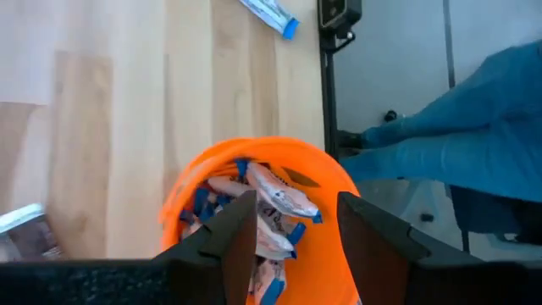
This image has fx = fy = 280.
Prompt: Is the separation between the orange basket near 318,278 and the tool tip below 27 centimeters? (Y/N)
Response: Y

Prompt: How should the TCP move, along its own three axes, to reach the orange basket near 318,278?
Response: 2.7 centimeters right, 11.7 centimeters down, 8.1 centimeters forward

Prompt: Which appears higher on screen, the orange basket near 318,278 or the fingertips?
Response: the fingertips

